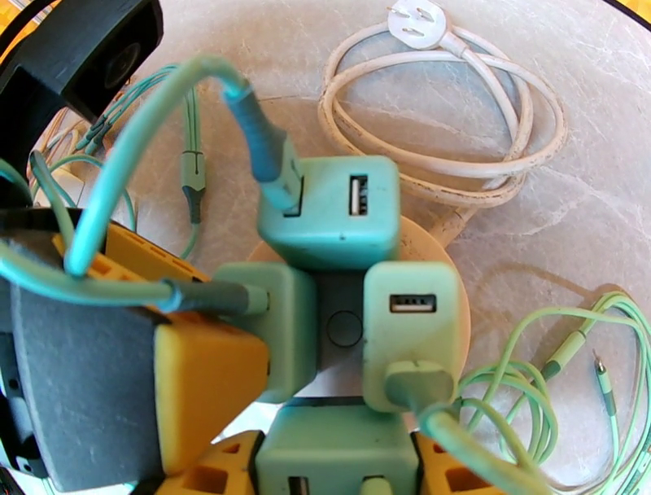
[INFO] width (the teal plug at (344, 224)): 4 centimetres.
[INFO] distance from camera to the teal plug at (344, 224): 9 centimetres.
